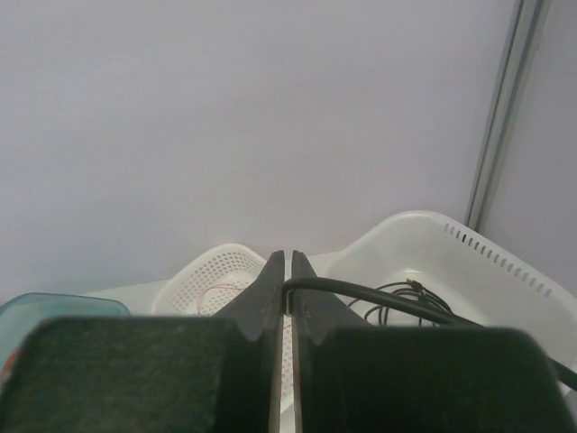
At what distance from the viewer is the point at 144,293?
32.92 inches

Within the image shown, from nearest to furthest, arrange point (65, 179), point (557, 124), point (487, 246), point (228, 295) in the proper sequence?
1. point (557, 124)
2. point (487, 246)
3. point (65, 179)
4. point (228, 295)

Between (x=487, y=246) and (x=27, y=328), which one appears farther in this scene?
(x=27, y=328)

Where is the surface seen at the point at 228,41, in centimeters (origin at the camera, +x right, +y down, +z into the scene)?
(-8.4, -24.7, 48.3)

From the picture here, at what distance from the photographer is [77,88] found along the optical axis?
20.25 inches

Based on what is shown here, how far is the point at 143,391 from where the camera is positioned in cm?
3.0

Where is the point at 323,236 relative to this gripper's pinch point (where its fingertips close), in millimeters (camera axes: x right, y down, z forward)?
(75, 17, 627)

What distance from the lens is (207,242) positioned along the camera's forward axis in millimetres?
768

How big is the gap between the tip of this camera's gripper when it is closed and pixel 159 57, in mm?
459

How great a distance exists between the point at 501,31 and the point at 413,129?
17.8 cm

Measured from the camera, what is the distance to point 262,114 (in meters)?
0.561

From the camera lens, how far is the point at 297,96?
543 mm

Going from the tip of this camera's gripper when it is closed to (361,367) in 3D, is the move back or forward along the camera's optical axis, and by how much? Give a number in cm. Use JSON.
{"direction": "back", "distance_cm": 11.8}

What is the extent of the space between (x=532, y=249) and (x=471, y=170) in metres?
0.181

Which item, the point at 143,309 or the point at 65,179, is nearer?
the point at 65,179

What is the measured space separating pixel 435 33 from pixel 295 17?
0.655 feet

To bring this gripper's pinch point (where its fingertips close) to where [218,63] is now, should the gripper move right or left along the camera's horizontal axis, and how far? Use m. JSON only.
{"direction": "left", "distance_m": 0.100}

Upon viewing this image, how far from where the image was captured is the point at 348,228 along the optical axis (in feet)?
2.509

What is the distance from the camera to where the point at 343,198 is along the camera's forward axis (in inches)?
27.52

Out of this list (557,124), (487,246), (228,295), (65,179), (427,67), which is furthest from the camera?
(228,295)

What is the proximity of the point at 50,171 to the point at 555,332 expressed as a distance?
849mm

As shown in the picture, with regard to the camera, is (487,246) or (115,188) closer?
(487,246)

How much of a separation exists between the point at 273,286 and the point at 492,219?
708mm

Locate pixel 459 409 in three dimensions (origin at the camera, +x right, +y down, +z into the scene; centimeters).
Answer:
(1.4, 1.6, 2.9)

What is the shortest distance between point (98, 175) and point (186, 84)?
0.809 feet

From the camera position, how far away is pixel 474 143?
0.626 metres

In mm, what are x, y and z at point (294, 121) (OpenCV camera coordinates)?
(8, -163, 574)
